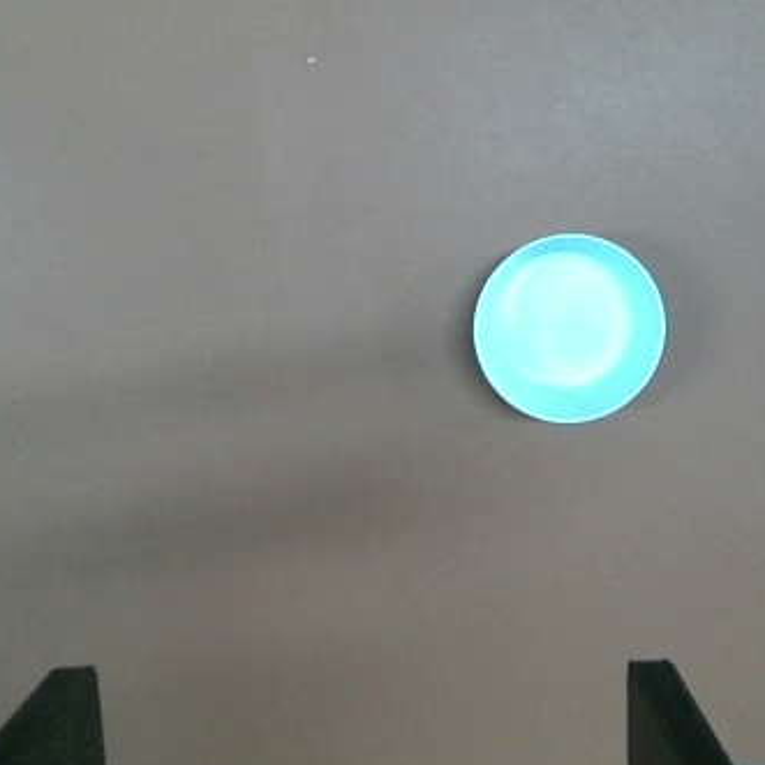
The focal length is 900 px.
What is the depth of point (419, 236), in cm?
59.7
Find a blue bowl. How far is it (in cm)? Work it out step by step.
Location: (569, 313)
Edges: (474, 328), (664, 328)
Span in the image = 664 − 474 = 190 px
Real span ≈ 12.1 cm
Distance from the camera = focal length × real span ÷ span in the image = 900 × 12.1 ÷ 190 = 57.3 cm
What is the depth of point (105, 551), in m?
0.644
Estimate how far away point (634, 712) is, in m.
0.149
